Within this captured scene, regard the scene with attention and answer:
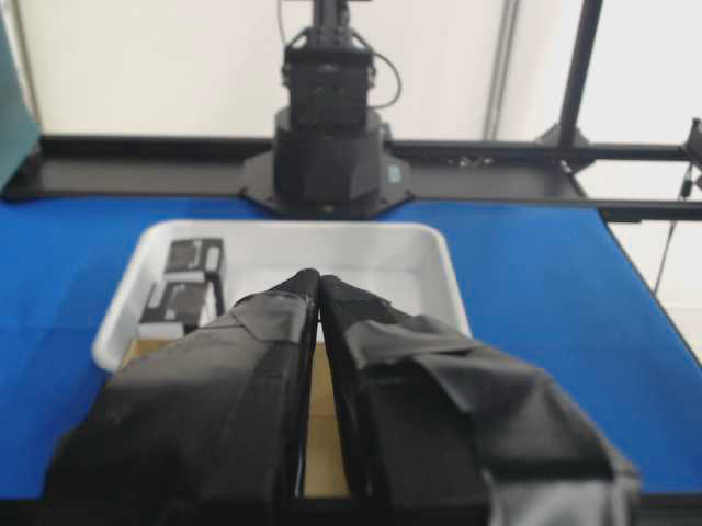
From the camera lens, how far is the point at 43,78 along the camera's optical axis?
1519 mm

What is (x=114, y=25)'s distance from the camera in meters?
1.449

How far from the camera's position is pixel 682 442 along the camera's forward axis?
0.514 meters

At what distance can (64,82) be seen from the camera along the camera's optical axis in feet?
4.995

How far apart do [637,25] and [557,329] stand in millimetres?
1067

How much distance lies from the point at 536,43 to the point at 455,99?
202 mm

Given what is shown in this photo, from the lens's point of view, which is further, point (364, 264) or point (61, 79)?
point (61, 79)

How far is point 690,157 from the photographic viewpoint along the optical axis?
3.154ft

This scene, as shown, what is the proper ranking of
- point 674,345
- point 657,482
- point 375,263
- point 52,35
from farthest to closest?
point 52,35, point 375,263, point 674,345, point 657,482

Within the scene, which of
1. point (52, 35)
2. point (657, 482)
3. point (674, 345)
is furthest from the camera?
point (52, 35)

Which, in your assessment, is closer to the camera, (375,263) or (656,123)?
(375,263)

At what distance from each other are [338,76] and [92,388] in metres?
0.380

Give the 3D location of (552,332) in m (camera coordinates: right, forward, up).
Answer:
(0.192, 0.626, -0.067)

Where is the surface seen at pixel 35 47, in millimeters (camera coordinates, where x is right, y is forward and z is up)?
(-648, 1485, 452)

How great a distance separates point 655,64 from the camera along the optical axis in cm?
148.3

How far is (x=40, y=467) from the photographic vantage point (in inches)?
19.03

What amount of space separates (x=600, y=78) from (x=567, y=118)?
64.3cm

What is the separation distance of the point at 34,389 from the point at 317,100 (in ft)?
1.265

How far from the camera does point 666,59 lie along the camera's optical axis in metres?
1.478

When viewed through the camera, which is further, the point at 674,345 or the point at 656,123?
the point at 656,123

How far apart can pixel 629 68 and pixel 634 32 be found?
0.077 m

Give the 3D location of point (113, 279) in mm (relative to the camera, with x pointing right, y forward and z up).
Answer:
(-220, 681, -21)

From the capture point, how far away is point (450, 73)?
59.15 inches
